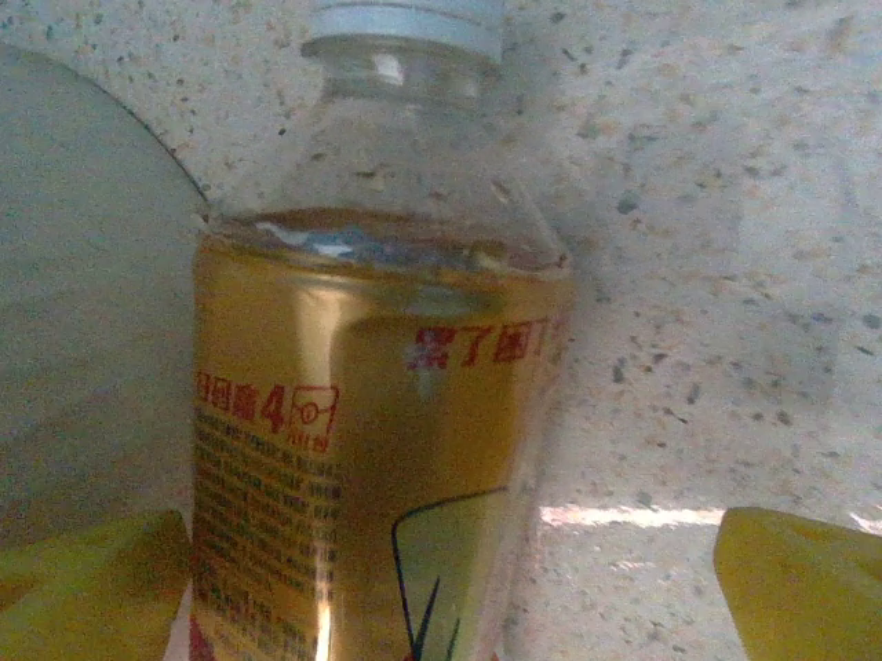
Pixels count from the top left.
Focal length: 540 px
Q1. what sideways move puts the gripper in line with the amber bottle at pixel x=372, y=413?
A1. 1.0cm left

Q2. Does the robot need to move its hand up or down, as its camera sees things, to point at the amber bottle at pixel x=372, y=413?
A2. up

